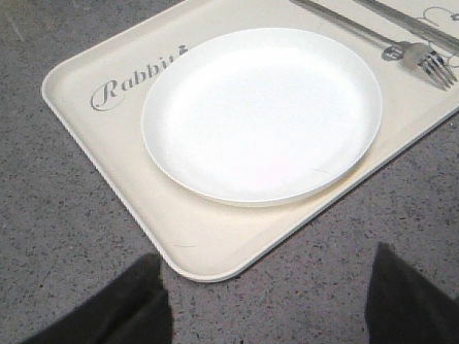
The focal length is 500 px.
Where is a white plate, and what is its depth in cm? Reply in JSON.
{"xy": [264, 114], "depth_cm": 40.0}
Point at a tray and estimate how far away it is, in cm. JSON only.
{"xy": [208, 239], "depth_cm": 33.9}
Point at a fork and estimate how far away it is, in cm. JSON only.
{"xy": [418, 56], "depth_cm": 41.1}
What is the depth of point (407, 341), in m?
0.096
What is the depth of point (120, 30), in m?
0.493
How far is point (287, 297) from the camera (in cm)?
31.2
